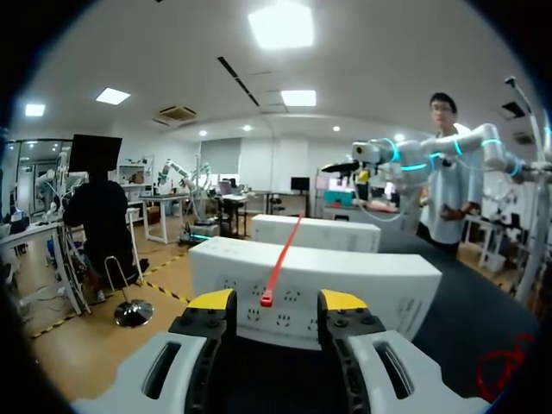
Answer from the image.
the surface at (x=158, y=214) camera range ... 3.96 meters.
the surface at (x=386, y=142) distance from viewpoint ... 0.56 meters.
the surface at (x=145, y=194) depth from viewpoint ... 3.69 meters.
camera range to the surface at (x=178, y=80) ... 1.95 meters.
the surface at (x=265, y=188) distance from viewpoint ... 5.55 meters.
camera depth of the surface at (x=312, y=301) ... 0.16 meters.
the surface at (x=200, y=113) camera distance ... 3.40 meters.
